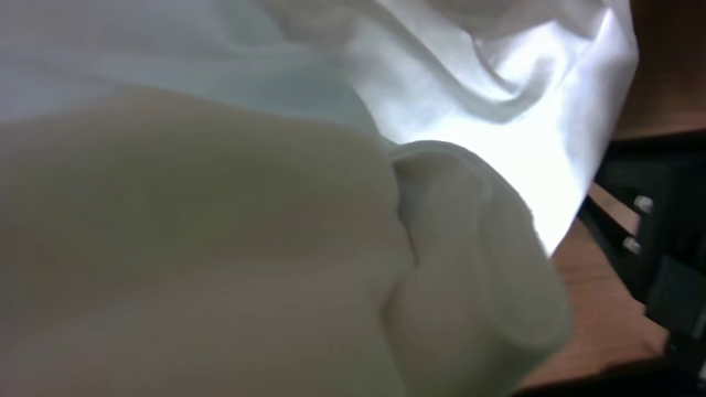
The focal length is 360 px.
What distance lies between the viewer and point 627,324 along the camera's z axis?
0.28m

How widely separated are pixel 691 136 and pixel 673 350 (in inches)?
3.47

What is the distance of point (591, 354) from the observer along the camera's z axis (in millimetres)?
295

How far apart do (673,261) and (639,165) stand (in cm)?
3.8

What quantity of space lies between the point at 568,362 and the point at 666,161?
23.0 cm

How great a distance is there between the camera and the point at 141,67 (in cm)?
14.9

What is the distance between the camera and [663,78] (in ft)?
0.64

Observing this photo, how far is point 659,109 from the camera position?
203 mm

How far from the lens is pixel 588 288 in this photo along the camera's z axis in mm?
259

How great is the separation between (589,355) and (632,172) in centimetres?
22.1

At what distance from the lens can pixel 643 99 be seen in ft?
0.65

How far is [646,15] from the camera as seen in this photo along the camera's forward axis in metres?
0.18

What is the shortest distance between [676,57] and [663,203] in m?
0.12

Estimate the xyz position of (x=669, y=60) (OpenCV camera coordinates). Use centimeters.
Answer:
(16.8, -7.5, 19.1)

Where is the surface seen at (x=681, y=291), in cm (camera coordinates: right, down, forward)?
(11.8, 3.4, 12.8)

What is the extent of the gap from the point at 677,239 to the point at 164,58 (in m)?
0.21

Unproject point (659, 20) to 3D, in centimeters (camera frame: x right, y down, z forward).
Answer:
(15.3, -9.1, 18.0)

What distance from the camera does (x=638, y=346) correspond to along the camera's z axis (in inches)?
11.80
